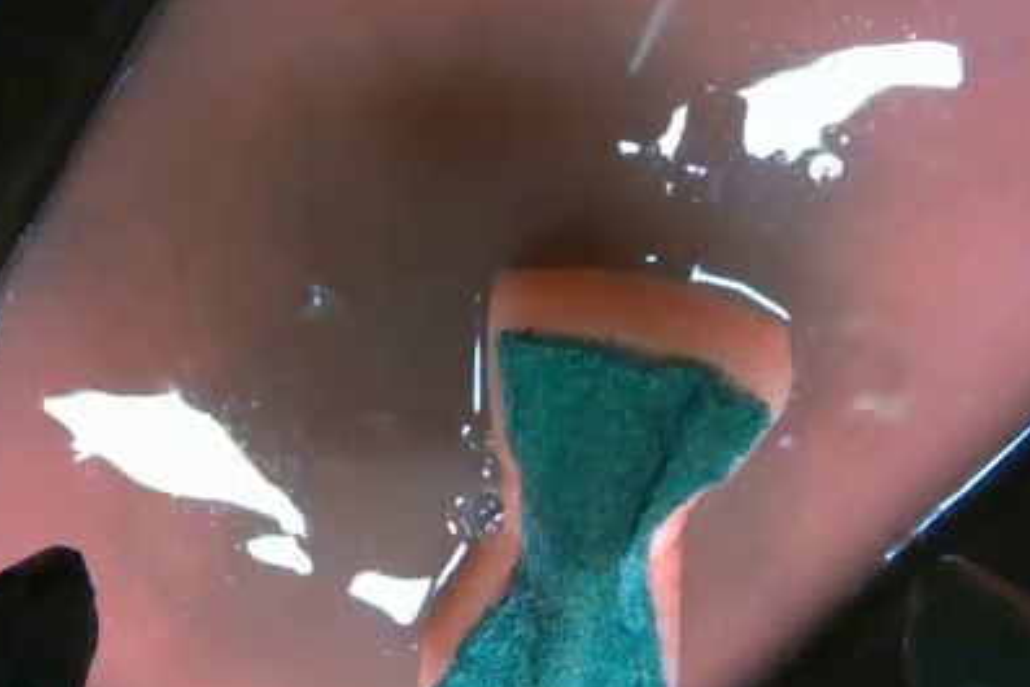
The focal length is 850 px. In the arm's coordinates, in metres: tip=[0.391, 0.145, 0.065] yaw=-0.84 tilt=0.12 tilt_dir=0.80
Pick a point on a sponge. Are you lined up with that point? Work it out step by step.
Sponge: pixel (636, 364)
Spot straight below the gripper: (501, 419)
Offset right in the picture ≈ 0.021 m
Offset up in the picture ≈ 0.011 m
Picture right, in the arm's axes = (cos(yaw), sin(yaw)) = (cos(-0.84), sin(-0.84)) = (0.667, -0.745)
Picture up, in the arm's axes = (-sin(yaw), cos(yaw)) = (0.745, 0.667)
Move = offset right × picture right + offset up × picture up = 0.021 × (0.667, -0.745) + 0.011 × (0.745, 0.667) = (0.022, -0.008) m
Target = tip + move = (0.391, 0.145) + (0.022, -0.008) = (0.413, 0.137) m
Length of the move = √(0.022² + (-0.008)²) = 0.023 m
Lined up (within 0.02 m)? 0.023 ≥ 0.02, so no
